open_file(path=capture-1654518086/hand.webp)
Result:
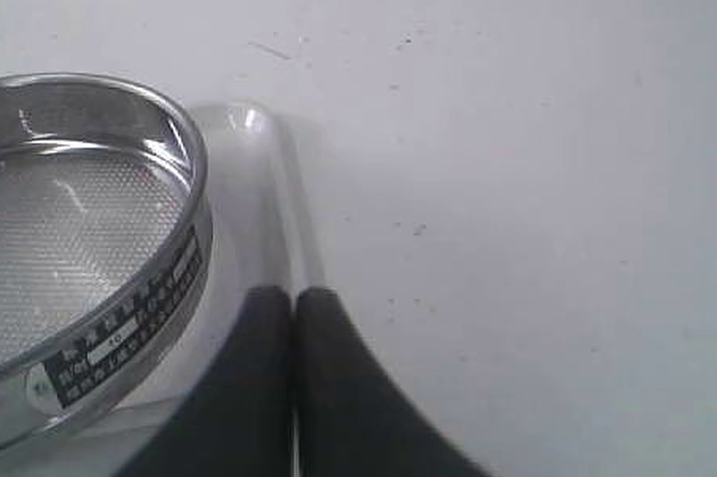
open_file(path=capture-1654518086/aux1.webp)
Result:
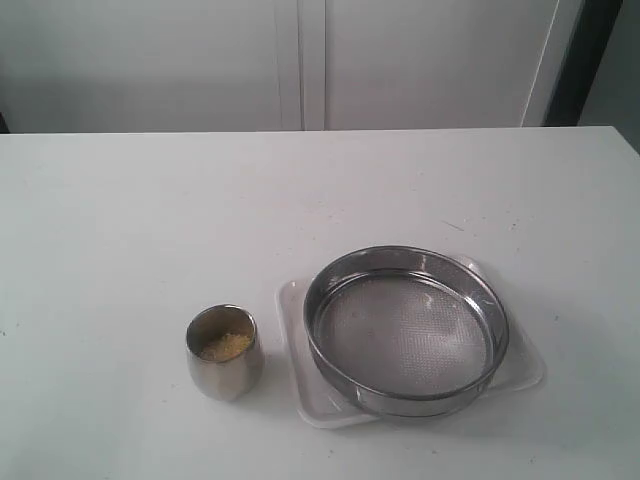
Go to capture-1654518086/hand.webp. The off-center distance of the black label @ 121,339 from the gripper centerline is 5.6 cm to the left.
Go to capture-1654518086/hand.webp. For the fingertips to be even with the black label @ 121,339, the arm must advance 12.9 cm.
